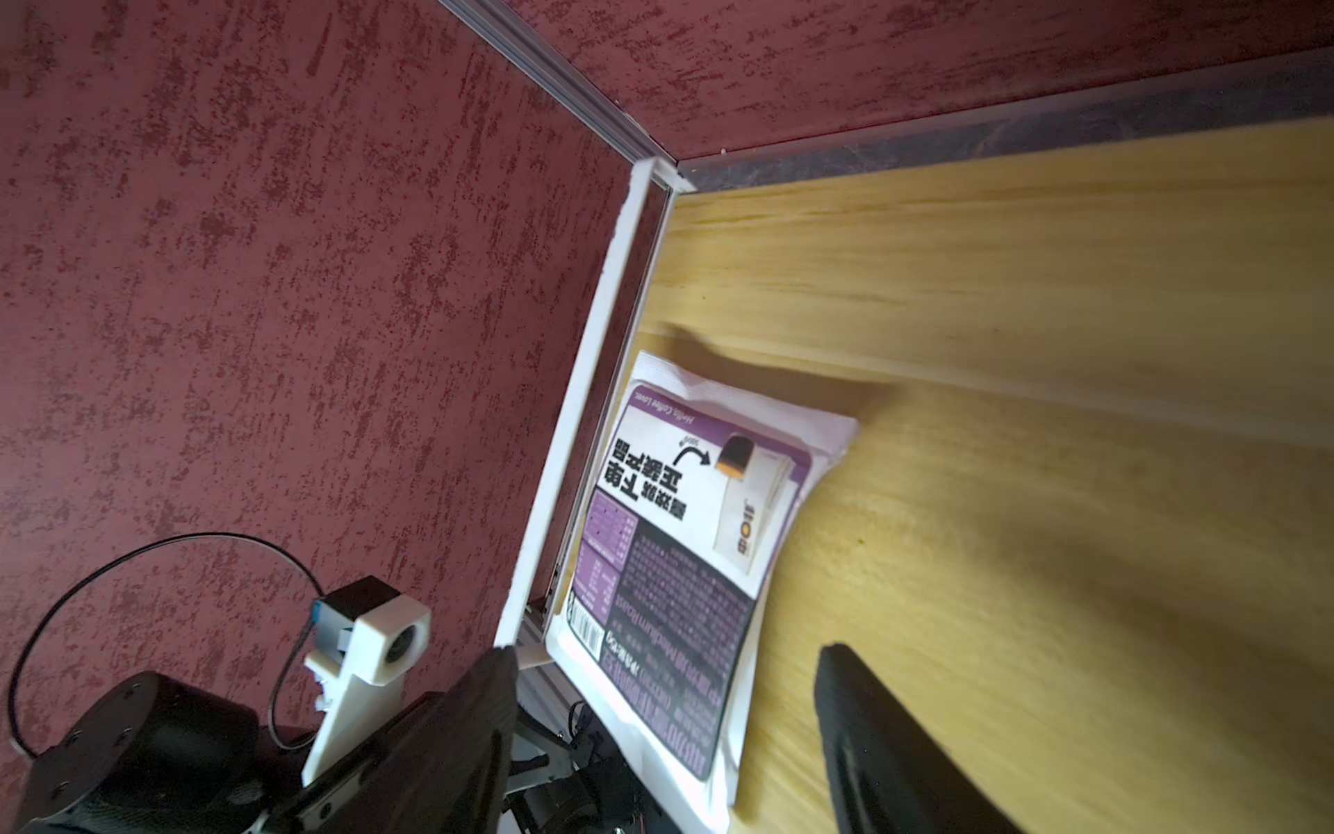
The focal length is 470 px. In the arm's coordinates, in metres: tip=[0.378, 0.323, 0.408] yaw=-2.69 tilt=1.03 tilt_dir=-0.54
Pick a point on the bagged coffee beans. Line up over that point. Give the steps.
Bagged coffee beans: at (686, 550)
Spot straight below the gripper: (796, 650)
Offset right in the picture: about -0.027 m
Offset up in the picture: about 0.027 m
Picture right, in the arm's axes = (cos(yaw), sin(yaw)) = (cos(-2.69), sin(-2.69)) = (-0.900, -0.436)
Picture up, in the arm's axes = (-sin(yaw), cos(yaw)) = (0.436, -0.900)
Move = offset right * picture right + offset up * picture up = -0.027 * (-0.900, -0.436) + 0.027 * (0.436, -0.900) = (0.036, -0.013) m
Goal = tip + move = (0.378, 0.323) + (0.036, -0.013) = (0.414, 0.310) m
Length of the move = sqrt(0.036^2 + (-0.013)^2) = 0.038 m
Lined up already (within 0.02 m)? 0.038 >= 0.02, so no
